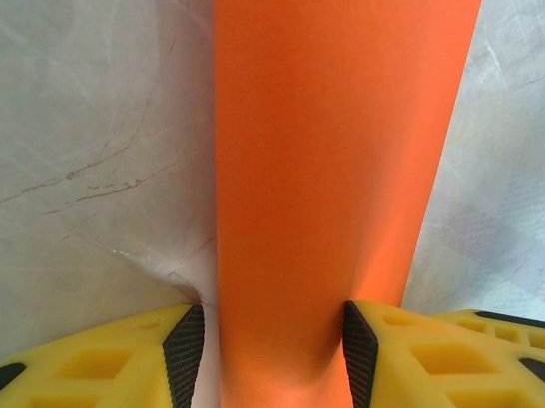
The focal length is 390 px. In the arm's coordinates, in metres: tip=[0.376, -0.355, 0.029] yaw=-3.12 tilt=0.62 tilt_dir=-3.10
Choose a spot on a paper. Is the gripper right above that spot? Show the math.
Paper: at (331, 182)
Where the gripper would land: (268, 319)
Gap right in the picture ≈ 0.017 m
Gap up in the picture ≈ 0.032 m
Picture right, in the arm's axes = (cos(yaw), sin(yaw)) = (cos(-3.12), sin(-3.12)) = (-1.000, -0.022)
Picture up, in the arm's axes = (-sin(yaw), cos(yaw)) = (0.022, -1.000)
Move = gap right × picture right + gap up × picture up = 0.017 × (-1.000, -0.022) + 0.032 × (0.022, -1.000) = (-0.016, -0.032) m
Goal = tip + move = (0.376, -0.355) + (-0.016, -0.032) = (0.360, -0.387) m
Length of the move = √((-0.016)² + (-0.032)²) = 0.036 m
Lined up (within 0.02 m)? 0.036 ≥ 0.02, so no
